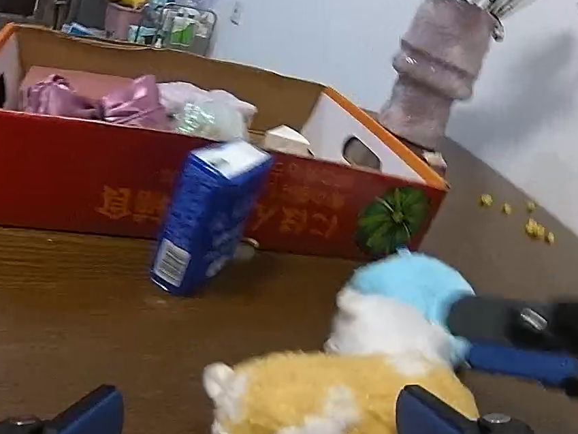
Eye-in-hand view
Is a rightward sweep from the image centre the one that risks meeting the red cardboard box @ (59, 180)?
1) no
2) yes
Answer:
1
If I add a logo on one half, which half keeps it off the light blue plush, right or left?
1) left
2) right
Answer:
1
